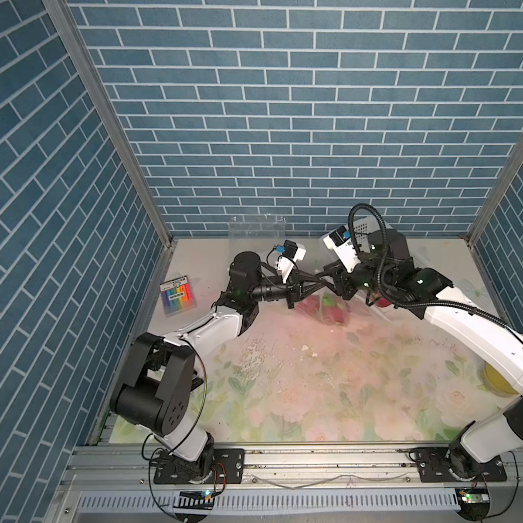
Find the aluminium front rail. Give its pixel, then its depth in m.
(283, 483), 0.736 m
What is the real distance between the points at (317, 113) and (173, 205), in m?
0.610
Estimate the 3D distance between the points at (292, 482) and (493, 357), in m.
0.547
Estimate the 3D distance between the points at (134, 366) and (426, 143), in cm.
94.8
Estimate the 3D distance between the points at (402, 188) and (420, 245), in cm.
24.2
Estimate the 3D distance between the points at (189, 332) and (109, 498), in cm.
50.8
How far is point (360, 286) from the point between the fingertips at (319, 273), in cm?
12.6
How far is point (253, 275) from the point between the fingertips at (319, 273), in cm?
16.0
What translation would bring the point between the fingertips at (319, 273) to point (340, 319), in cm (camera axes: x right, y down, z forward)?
6.3, 12.9, 13.0
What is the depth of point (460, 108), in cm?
89.4
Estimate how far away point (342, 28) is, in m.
0.745
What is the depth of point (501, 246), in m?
1.108
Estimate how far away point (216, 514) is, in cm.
70.2
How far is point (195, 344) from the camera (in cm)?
51.1
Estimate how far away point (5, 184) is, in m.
0.593
